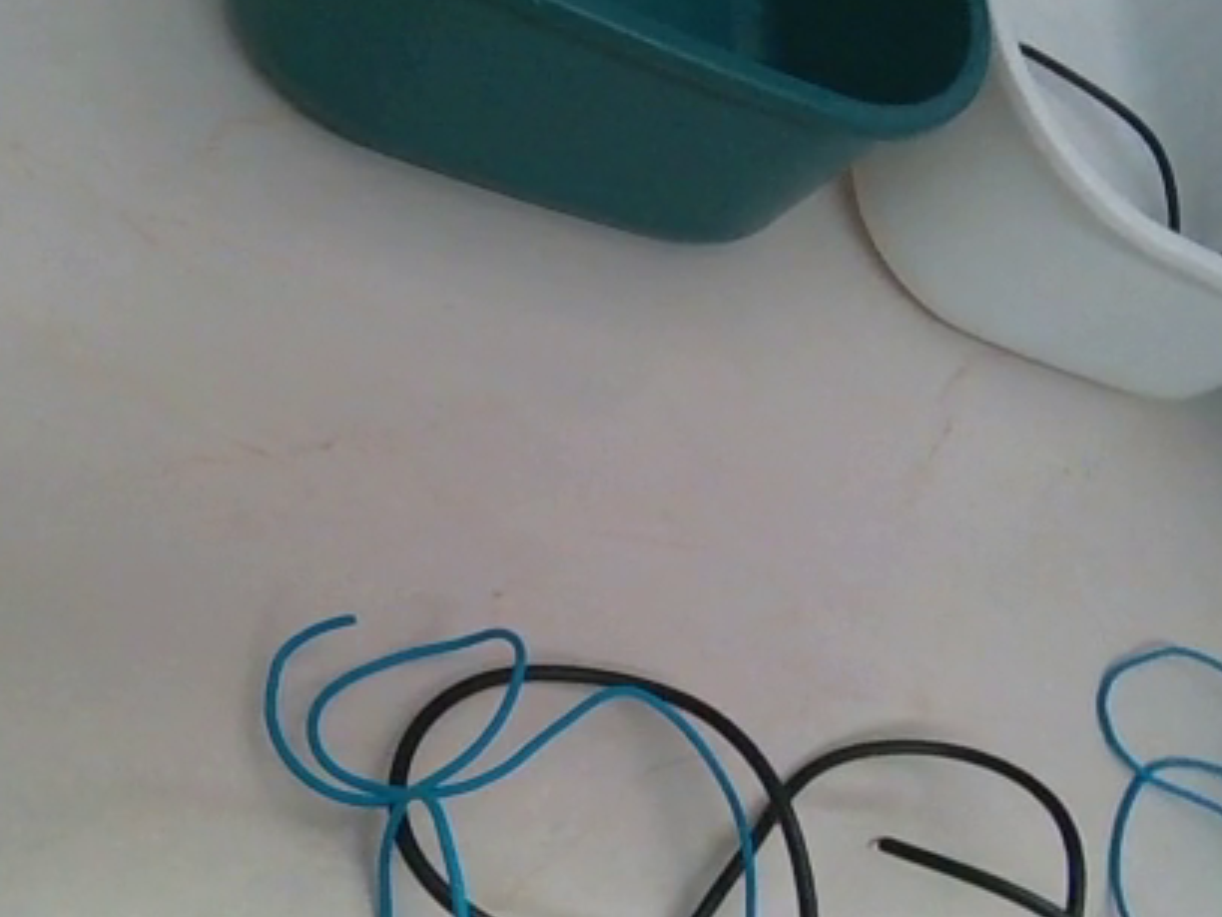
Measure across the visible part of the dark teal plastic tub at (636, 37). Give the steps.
Physical span ≈ 15.4 cm
Edge pixels: (247, 43), (986, 43)
Span in the image = 986 − 247 = 739 px
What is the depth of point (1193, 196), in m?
0.384
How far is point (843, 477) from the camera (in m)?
0.281
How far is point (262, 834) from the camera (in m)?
0.191
